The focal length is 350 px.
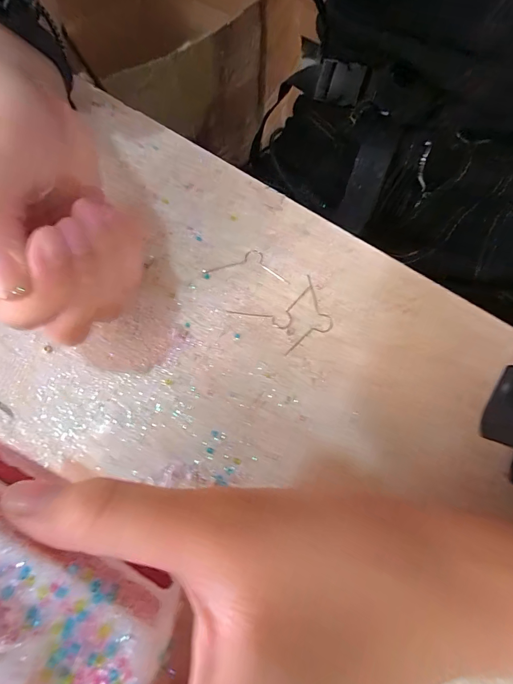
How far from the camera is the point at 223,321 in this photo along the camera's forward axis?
0.582 feet

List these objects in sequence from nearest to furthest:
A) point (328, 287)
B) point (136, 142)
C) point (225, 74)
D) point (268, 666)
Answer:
point (268, 666)
point (328, 287)
point (136, 142)
point (225, 74)

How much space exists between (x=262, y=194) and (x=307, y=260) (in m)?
0.052

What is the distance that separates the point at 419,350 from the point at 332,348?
0.129 ft

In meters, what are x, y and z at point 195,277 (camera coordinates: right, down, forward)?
(-0.032, -0.034, 0.188)

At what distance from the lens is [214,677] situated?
75mm

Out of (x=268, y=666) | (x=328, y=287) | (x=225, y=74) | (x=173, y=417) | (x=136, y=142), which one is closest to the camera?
(x=268, y=666)

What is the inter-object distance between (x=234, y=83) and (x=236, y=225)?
1.120ft

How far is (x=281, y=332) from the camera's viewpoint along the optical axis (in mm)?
173

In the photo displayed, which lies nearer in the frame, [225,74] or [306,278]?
[306,278]

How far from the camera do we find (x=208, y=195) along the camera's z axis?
8.31 inches

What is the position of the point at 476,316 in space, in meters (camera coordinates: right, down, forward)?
(0.101, -0.012, 0.162)

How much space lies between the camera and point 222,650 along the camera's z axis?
0.255ft

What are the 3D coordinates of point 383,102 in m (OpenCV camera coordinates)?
(0.095, -0.180, 0.266)

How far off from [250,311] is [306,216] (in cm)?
6.7

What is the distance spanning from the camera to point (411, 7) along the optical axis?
0.771 ft

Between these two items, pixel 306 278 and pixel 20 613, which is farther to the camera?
pixel 306 278

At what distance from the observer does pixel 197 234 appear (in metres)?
0.197

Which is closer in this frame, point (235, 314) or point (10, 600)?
point (10, 600)

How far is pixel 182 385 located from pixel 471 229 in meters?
0.258

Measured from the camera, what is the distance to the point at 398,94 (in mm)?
260

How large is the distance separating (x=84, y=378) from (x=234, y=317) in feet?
0.252

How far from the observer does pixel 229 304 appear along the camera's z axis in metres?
0.181
